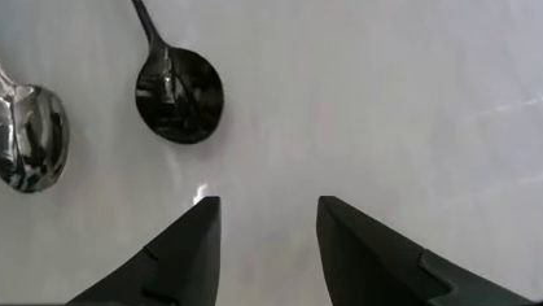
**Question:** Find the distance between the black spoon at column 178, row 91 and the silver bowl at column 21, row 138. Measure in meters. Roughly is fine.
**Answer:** 0.07 m

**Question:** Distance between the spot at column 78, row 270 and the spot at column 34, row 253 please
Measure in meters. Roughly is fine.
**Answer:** 0.02 m

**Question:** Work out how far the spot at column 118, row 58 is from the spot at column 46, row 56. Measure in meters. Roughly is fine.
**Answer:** 0.04 m

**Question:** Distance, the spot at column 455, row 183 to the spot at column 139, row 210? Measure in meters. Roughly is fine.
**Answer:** 0.14 m

